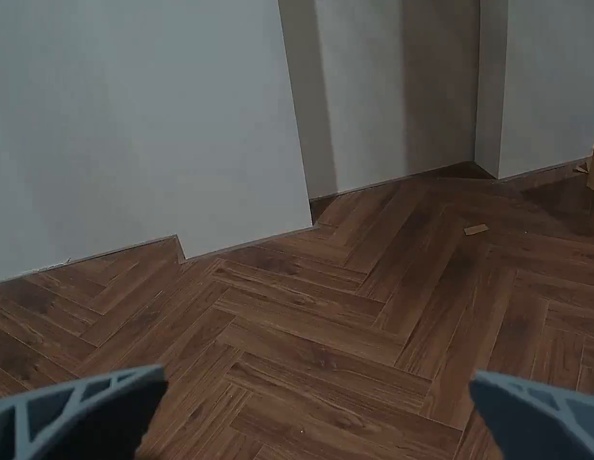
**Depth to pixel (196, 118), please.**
4.9 feet.

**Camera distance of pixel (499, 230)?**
5.1 feet.

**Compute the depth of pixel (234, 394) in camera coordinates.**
3.8 feet.

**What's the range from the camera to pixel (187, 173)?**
5.1 feet.

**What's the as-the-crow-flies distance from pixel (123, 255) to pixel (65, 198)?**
1.0 feet.

